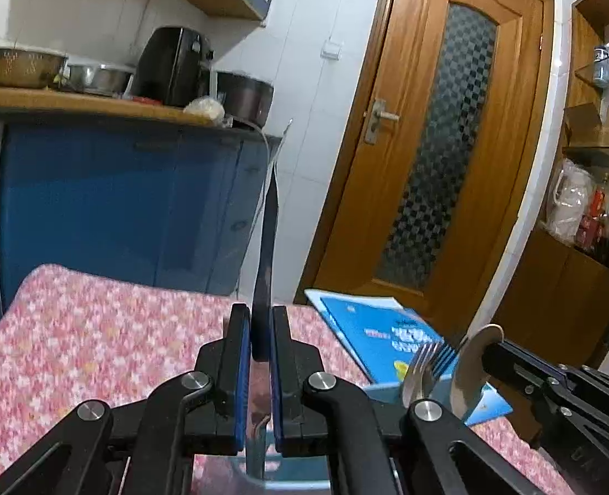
The distance from the camera to pixel column 525, row 169 is 4.2 ft.
The z-distance from the camera to pixel column 377, row 93 is 4.0 ft.
Relative to the camera, pixel column 478, row 259 sits at a depth of 4.6 ft.
In this photo, of pixel column 116, row 346 and pixel column 405, row 165, the more distant one is pixel column 405, row 165.
